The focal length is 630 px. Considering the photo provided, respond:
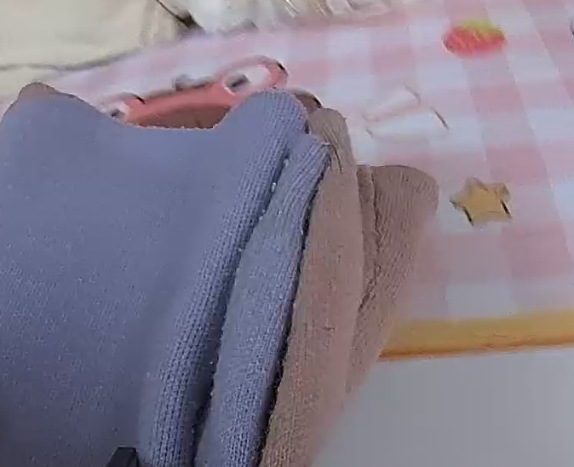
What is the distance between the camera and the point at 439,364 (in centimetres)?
22.0

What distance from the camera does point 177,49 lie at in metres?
0.442

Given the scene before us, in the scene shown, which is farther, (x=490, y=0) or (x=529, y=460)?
(x=490, y=0)

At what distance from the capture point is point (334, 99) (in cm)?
34.8

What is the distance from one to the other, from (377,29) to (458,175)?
0.148m

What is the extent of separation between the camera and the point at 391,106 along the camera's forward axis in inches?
12.98

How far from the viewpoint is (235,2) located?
41.1cm

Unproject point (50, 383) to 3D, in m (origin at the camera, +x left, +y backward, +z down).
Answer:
(0.055, -0.138, 0.034)

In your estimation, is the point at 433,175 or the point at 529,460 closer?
the point at 529,460

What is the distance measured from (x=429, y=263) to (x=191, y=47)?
0.265 metres

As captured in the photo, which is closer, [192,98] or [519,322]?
[519,322]

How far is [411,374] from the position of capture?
8.69 inches

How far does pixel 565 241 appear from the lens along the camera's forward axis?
24.2cm

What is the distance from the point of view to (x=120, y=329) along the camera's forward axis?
0.141 m

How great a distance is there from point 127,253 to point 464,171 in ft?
0.590

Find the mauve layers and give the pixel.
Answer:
(357, 274)

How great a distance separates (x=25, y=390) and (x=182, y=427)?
0.165 ft

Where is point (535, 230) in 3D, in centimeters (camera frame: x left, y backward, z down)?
(-10.3, -25.0, -0.3)
